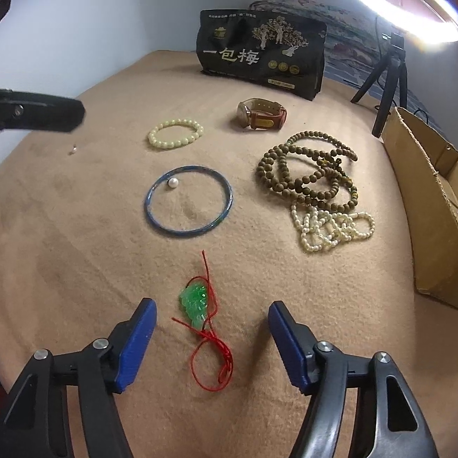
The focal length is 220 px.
### What is the true length of the green charm, not its size in pixels in centimeters? Answer in JSON.
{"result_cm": 2.8}

### How far is the green charm from where the picture was taken in centimeters? Answer in JSON.
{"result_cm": 13.3}

